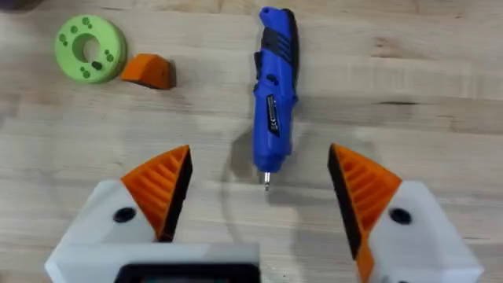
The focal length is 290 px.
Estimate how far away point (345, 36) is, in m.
0.38
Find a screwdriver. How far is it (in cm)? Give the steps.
Pixel: (273, 94)
Edge pixels: (254, 98), (296, 99)
Apparent size = √((296 - 254)² + (99 - 98)²) = 42 px
Physical size ≈ 5.2 cm
Distance = focal length × physical size / apparent size = 290 × 5.2 / 42 = 35.9 cm
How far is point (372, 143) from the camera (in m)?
0.38
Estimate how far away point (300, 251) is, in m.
0.39
